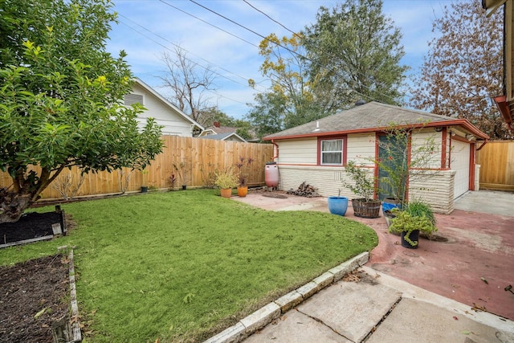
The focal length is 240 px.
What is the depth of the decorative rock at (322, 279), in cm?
269.5
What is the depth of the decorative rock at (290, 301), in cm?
230.3
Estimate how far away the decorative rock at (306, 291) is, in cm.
250.0
